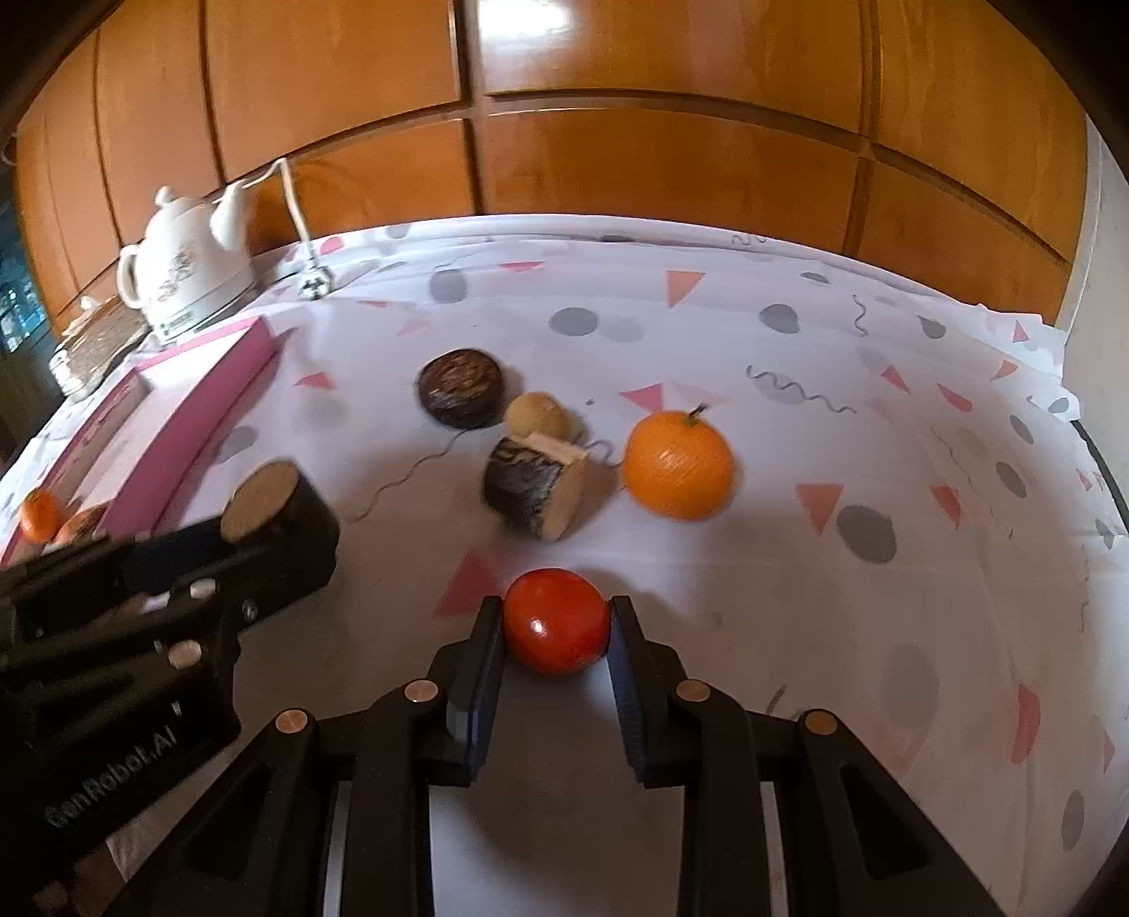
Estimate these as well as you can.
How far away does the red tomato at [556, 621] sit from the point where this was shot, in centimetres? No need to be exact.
It's roughly 10 centimetres from the lens.
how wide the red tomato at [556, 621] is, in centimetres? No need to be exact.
Just about 3 centimetres.
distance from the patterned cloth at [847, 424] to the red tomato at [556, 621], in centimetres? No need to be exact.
Around 18 centimetres, point to point.
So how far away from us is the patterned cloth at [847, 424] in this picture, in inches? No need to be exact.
About 7 inches from the camera.
